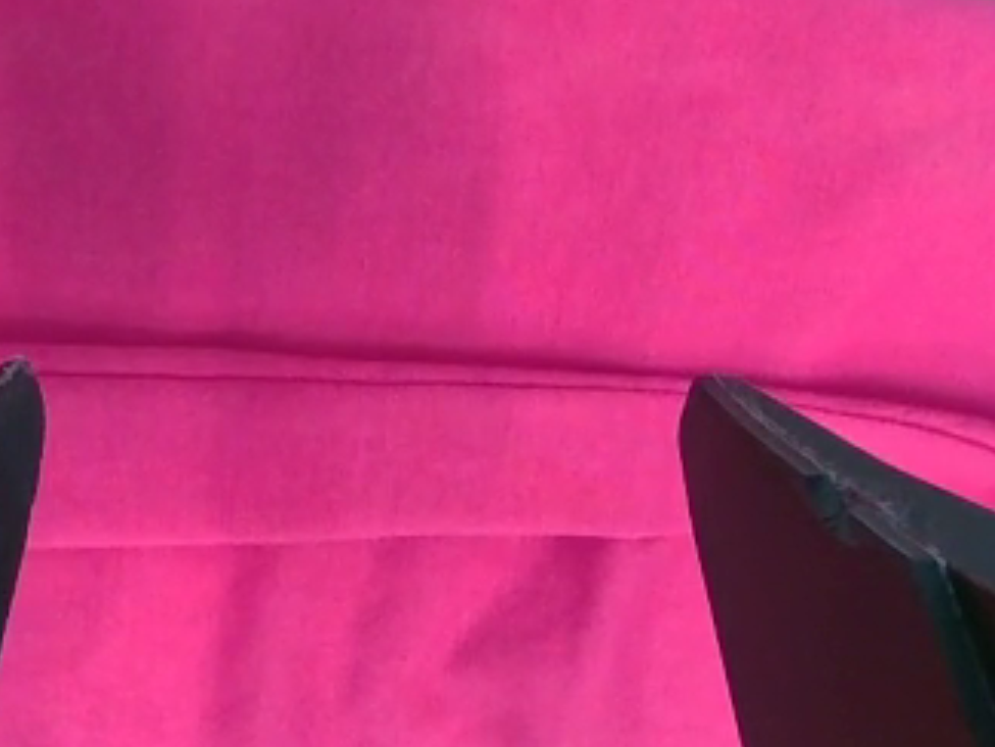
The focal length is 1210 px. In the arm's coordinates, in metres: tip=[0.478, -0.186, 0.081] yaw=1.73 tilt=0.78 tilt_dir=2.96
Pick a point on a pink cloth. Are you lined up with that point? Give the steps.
Pink cloth: pixel (365, 194)
Where the gripper would land if it went straight down: (262, 300)
Gap right in the picture ≈ 0.018 m
Gap up in the picture ≈ 0.017 m
Picture right, in the arm's axes = (cos(yaw), sin(yaw)) = (cos(1.73), sin(1.73)) = (-0.159, 0.987)
Picture up, in the arm's axes = (-sin(yaw), cos(yaw)) = (-0.987, -0.159)
Move = gap right × picture right + gap up × picture up = 0.018 × (-0.159, 0.987) + 0.017 × (-0.987, -0.159) = (-0.020, 0.015) m
Target = tip + move = (0.478, -0.186) + (-0.020, 0.015) = (0.458, -0.171) m
Length of the move = √((-0.020)² + 0.015²) = 0.025 m
Lined up (within 0.02 m)? 0.025 ≥ 0.02, so no
